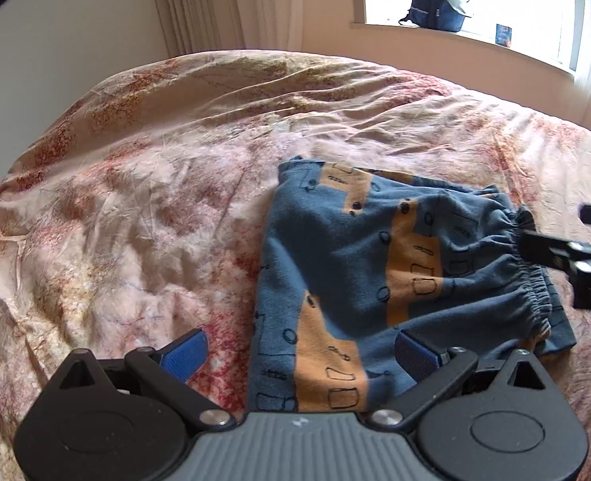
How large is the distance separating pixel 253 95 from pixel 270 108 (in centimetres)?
5.5

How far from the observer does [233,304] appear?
19.4 centimetres

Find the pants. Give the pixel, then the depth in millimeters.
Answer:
[361,271], 180 millimeters

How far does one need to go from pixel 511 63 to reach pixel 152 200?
1680 mm

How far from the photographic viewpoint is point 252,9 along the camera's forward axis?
4.338 ft

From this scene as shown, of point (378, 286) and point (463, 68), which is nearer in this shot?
point (378, 286)

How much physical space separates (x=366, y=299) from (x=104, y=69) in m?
2.014

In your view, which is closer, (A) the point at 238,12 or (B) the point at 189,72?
(B) the point at 189,72

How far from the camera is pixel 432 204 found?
189mm

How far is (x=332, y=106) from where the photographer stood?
0.404 m

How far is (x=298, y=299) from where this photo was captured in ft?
0.553

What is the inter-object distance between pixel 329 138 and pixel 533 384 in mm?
321

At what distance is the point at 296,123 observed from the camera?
365 mm

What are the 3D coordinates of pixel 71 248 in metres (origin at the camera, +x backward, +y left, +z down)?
(-0.267, 0.260, 0.004)

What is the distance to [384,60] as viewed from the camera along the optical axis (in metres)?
1.344

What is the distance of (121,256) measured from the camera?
252 mm

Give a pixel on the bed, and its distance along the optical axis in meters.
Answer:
(140,192), 0.296 meters

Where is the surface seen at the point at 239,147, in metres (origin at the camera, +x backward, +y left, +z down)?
(-0.339, 0.068, -0.112)

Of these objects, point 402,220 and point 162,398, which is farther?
point 402,220
